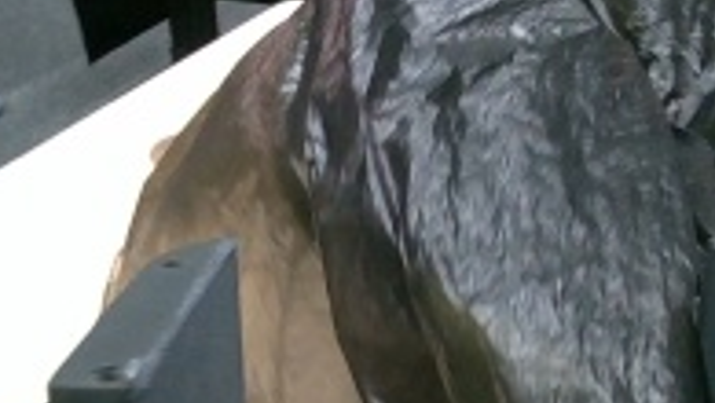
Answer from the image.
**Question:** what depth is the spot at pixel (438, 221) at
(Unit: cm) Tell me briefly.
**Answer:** Somewhere near 9.9 cm.

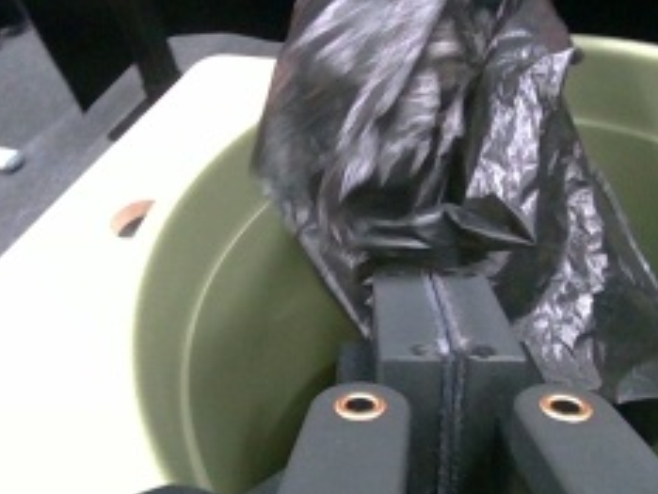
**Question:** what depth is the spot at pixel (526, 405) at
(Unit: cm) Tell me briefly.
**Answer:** Somewhere near 7.1 cm.

